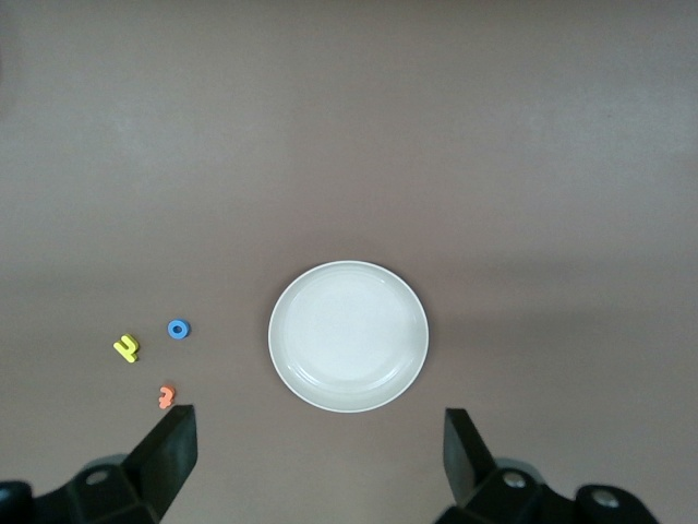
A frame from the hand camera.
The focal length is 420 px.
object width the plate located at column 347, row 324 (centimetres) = 19.8
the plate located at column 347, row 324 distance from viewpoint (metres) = 0.540
